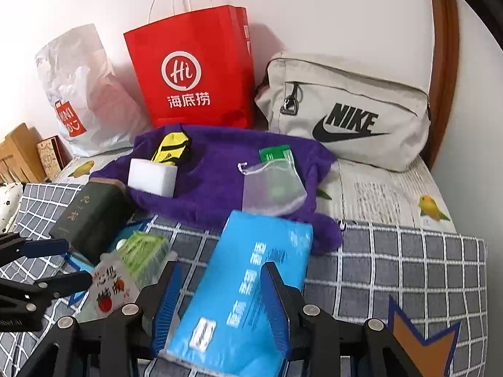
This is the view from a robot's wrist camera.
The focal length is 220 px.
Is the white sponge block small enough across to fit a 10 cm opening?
Yes
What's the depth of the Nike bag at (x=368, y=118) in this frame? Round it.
29 cm
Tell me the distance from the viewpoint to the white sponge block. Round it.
32 cm
